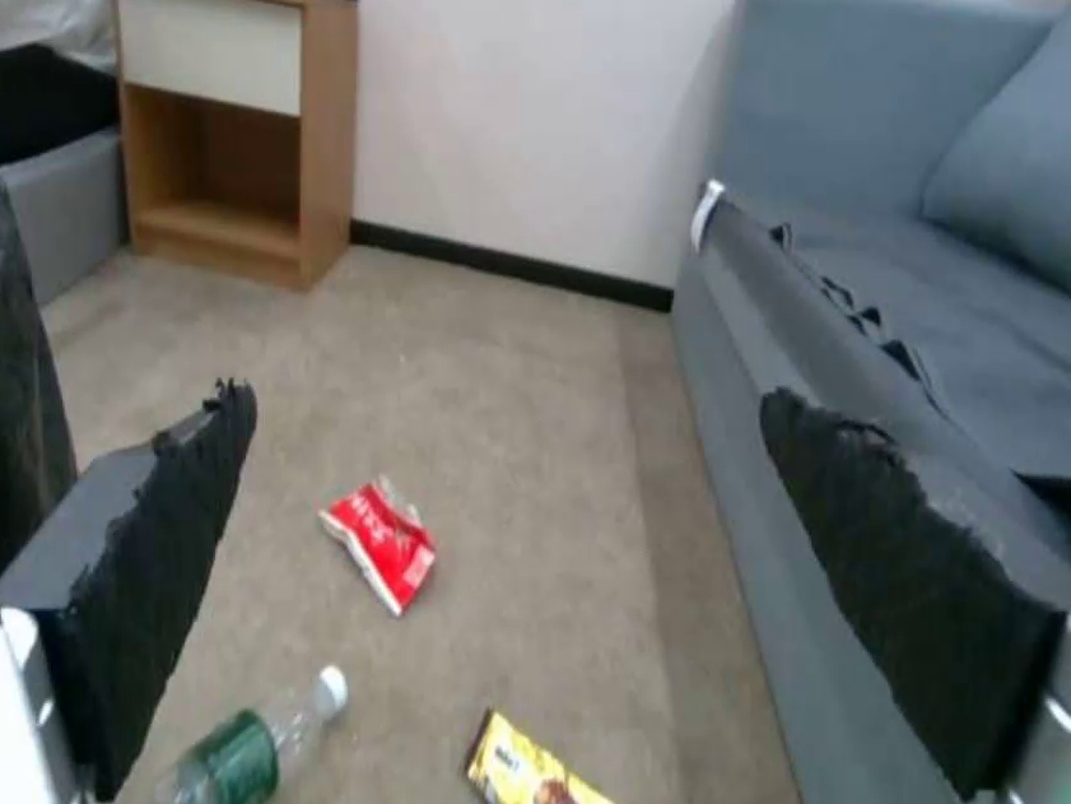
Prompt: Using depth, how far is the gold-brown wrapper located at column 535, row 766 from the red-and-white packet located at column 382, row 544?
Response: About 27.7 centimetres.

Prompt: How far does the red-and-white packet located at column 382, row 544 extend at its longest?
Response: About 15.3 centimetres.

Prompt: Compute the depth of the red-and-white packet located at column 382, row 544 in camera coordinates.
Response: About 74.9 centimetres.

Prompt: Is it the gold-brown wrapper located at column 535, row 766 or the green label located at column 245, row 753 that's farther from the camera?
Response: The gold-brown wrapper.

